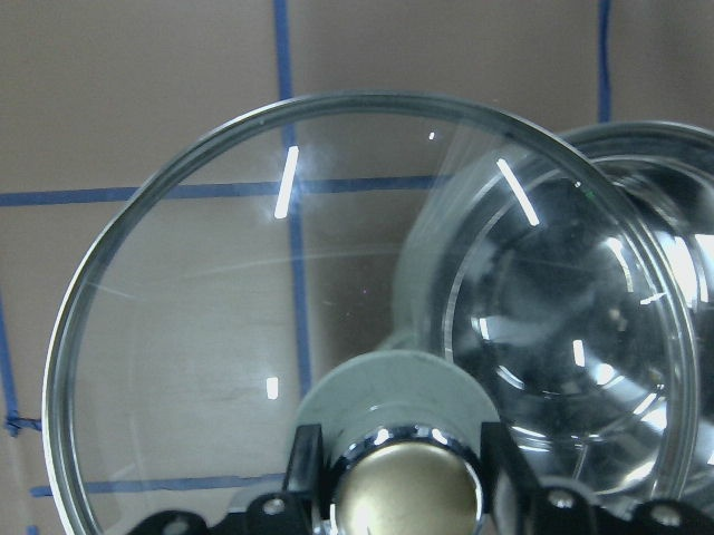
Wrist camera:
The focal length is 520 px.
- what is distance of pixel (248, 73) to the camera
- around 39.4cm
- Between pixel (351, 493) and pixel (77, 78), which is at greater depth?
- pixel (77, 78)
- I want to know how far pixel (250, 198) is from the camera.
- around 40.6cm
- Where along the depth axis is pixel (162, 453), counting from the camera?
- around 42.8cm
- I need the actual distance from pixel (248, 73) to pixel (679, 66), not the on-screen one.
- around 33.6cm
